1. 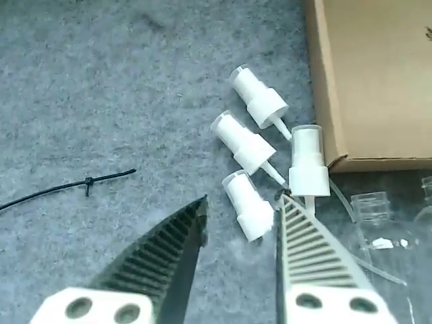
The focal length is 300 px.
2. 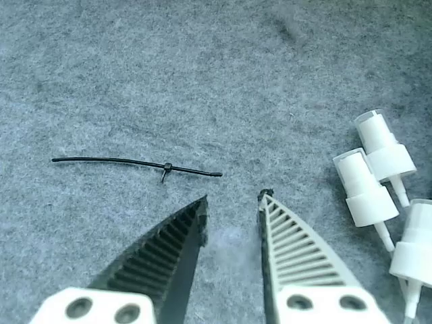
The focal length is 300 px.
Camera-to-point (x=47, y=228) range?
18.6cm.

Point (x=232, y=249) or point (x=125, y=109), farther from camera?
Point (x=125, y=109).

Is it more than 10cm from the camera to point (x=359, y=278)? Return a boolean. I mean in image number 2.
True

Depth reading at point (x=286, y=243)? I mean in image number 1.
10.2cm.

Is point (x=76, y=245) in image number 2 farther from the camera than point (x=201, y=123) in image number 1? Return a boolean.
False

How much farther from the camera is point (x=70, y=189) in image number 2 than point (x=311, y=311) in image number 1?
12.1cm.

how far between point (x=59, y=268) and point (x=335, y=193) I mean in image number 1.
18.6cm.

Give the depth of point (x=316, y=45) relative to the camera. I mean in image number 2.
21.8cm.

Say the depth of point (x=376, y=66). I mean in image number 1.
20.5cm.

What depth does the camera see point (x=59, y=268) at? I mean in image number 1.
20.3cm.

